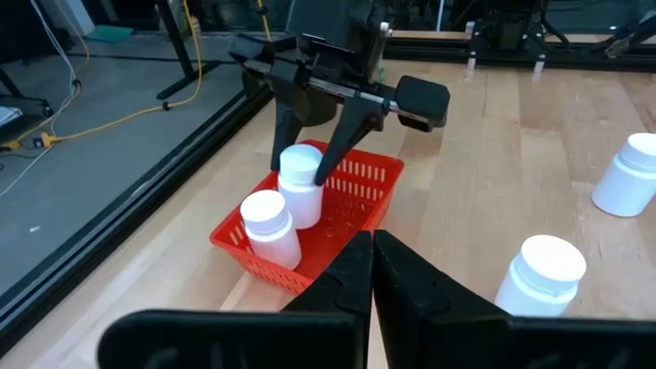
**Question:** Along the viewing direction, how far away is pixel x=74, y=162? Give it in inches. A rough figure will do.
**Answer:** roughly 79 in

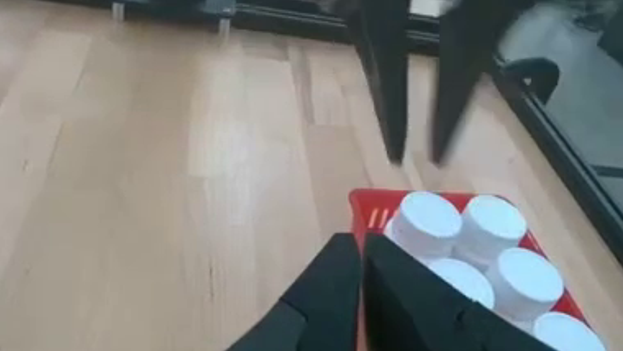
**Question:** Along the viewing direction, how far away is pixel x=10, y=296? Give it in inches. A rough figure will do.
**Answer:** roughly 11 in

